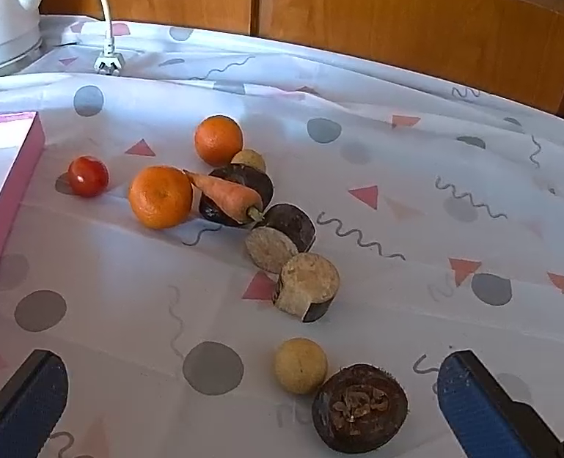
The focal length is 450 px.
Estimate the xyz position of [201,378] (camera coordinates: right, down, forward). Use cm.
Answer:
(-3.9, 7.4, 21.2)

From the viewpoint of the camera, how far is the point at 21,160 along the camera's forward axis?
291 millimetres

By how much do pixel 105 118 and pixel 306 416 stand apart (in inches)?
12.37

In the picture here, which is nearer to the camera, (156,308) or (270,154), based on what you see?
(156,308)

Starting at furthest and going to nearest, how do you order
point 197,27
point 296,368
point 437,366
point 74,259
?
point 197,27 > point 74,259 > point 437,366 > point 296,368

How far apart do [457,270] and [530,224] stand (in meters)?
0.103

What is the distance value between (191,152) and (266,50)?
0.199m

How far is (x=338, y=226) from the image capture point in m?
0.314

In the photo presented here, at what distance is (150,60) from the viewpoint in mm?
499

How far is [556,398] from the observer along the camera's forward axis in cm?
21.8

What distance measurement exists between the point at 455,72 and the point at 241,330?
0.397m

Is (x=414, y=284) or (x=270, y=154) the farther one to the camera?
(x=270, y=154)

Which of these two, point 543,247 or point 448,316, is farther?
point 543,247

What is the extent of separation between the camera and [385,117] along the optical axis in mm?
388

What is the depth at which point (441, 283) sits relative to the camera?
0.920 ft

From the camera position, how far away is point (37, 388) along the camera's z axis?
3.43 inches

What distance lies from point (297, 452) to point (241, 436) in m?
0.027

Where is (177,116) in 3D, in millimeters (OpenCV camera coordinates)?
(-93, -102, 392)

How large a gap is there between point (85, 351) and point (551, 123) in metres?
0.516

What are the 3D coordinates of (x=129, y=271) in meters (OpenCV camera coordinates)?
(-0.091, 0.026, 0.258)

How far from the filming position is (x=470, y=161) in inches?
14.67

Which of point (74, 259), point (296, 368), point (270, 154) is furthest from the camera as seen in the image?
point (270, 154)

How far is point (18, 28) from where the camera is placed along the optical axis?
45.2 centimetres
